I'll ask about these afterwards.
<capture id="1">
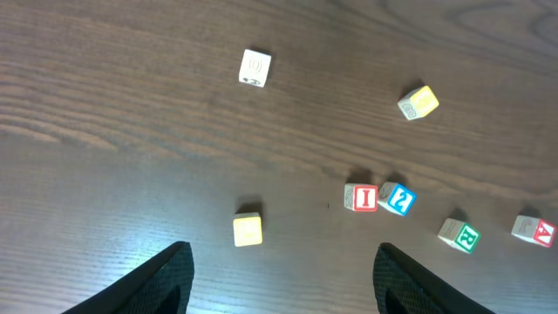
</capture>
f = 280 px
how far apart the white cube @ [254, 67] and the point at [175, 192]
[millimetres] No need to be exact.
169 millimetres
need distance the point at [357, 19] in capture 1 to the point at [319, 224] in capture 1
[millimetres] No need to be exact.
271 millimetres
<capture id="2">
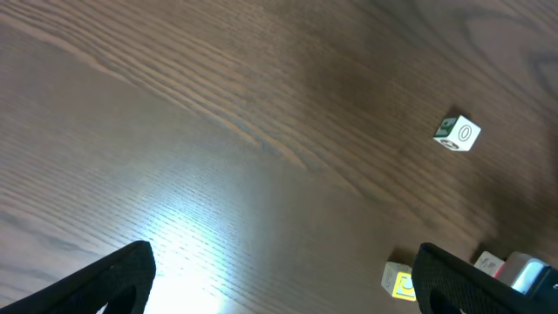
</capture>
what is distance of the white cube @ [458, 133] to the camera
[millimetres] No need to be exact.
317 millimetres
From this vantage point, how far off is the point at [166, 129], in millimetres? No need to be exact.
319 millimetres
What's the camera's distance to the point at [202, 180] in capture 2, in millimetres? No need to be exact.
324 millimetres
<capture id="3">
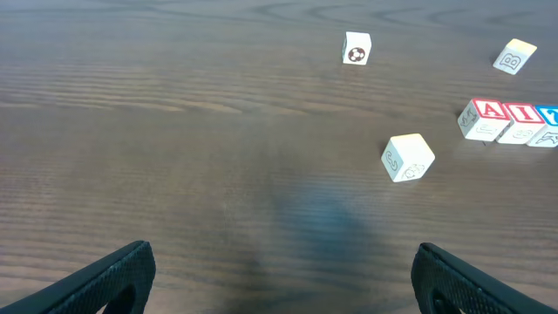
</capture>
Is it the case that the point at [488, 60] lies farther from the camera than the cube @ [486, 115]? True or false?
True
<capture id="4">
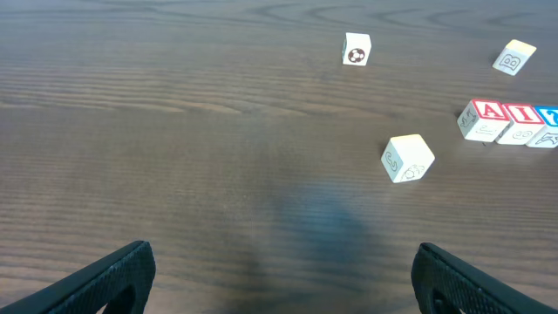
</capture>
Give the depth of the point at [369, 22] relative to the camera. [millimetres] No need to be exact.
456 millimetres
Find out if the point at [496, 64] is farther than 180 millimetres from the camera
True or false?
True
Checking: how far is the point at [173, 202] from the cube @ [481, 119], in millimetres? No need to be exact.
300 millimetres
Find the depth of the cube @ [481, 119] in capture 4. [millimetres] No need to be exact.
274 millimetres
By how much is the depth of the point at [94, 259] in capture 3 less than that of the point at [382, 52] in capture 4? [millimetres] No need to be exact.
190 millimetres
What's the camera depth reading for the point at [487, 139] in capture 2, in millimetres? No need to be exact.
352 millimetres
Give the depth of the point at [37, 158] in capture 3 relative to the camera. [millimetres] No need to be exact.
263 millimetres
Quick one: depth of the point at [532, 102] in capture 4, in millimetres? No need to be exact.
338 millimetres
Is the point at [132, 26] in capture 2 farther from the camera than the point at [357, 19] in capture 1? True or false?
False
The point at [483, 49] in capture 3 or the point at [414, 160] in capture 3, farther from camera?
The point at [483, 49] in capture 3
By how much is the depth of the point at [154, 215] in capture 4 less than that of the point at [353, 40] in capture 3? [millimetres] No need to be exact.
125 millimetres
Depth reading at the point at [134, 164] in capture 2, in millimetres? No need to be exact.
317 millimetres
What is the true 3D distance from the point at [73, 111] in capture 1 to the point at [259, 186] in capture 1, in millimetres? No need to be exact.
226 millimetres
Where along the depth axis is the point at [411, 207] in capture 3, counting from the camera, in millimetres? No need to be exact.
243 millimetres
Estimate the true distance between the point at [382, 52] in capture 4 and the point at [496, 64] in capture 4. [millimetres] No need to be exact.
152 millimetres
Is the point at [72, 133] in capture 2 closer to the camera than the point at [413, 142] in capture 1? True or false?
True
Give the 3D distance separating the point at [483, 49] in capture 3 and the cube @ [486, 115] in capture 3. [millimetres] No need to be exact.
205 millimetres
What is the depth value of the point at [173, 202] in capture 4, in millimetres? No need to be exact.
240 millimetres
